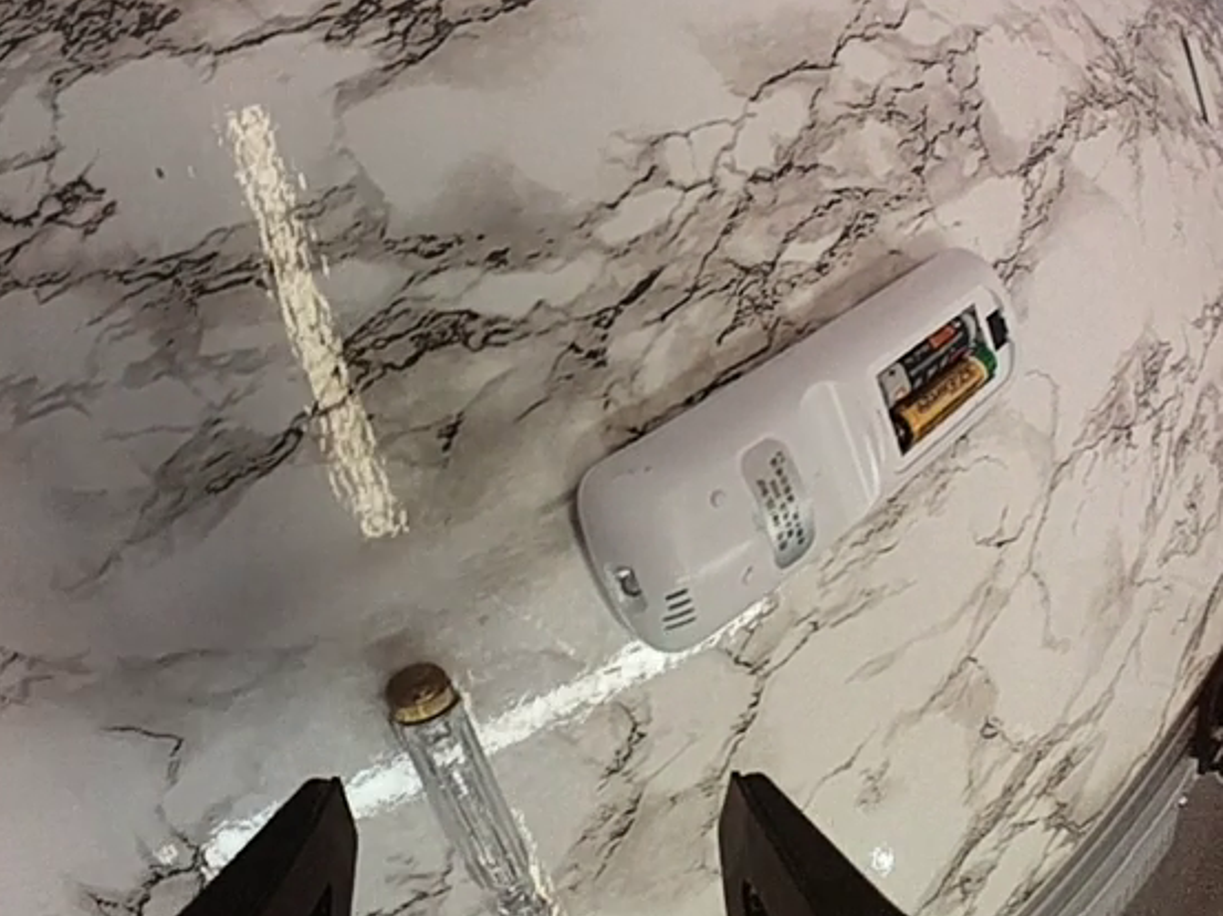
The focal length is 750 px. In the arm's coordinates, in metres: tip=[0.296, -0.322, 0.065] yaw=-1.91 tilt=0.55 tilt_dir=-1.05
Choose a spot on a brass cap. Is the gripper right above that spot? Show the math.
Brass cap: at (419, 691)
Going straight down, the gripper lands at: (448, 705)
Gap right in the image ≈ -0.005 m
Gap up in the image ≈ 0.003 m
Image right, in the arm's axes = (cos(yaw), sin(yaw)) = (cos(-1.91), sin(-1.91)) = (-0.333, -0.943)
Image up, in the arm's axes = (-sin(yaw), cos(yaw)) = (0.943, -0.333)
Move = gap right × image right + gap up × image up = -0.005 × (-0.333, -0.943) + 0.003 × (0.943, -0.333) = (0.004, 0.004) m
Goal = tip + move = (0.296, -0.322) + (0.004, 0.004) = (0.300, -0.318) m
Distance to move = √(0.004² + 0.004²) = 0.006 m
Lined up (within 0.02 m)? 0.006 < 0.02, so yes
